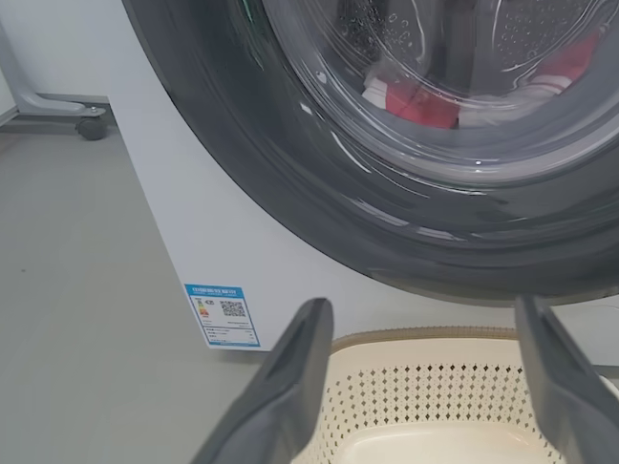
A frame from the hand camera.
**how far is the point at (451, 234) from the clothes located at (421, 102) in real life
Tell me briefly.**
Close to 0.115 meters.

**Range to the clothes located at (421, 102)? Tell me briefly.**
I'd estimate 0.387 meters.

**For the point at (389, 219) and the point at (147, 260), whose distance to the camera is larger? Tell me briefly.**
The point at (147, 260), I'd say.

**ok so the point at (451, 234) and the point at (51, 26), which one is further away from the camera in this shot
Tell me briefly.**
The point at (51, 26) sits farther back.

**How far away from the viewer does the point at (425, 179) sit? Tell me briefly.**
Depth: 0.367 meters.

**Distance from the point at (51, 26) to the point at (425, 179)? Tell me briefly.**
About 0.874 meters, straight-line.

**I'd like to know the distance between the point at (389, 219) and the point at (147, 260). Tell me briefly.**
~0.454 meters

